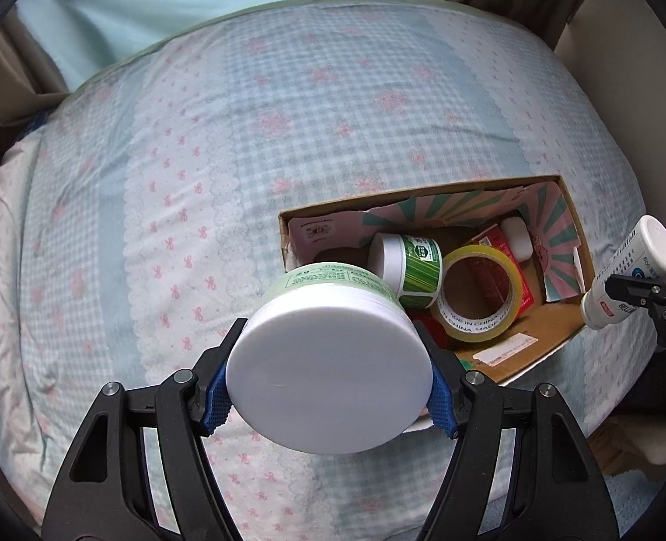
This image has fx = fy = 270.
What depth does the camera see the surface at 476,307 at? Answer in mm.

About 278 millimetres

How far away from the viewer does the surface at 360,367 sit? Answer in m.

About 0.072 metres

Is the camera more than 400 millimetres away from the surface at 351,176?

Nope

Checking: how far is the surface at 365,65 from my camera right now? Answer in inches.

About 13.0 inches

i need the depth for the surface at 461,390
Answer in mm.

About 70 millimetres

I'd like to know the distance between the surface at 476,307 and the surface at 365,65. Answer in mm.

About 386 millimetres

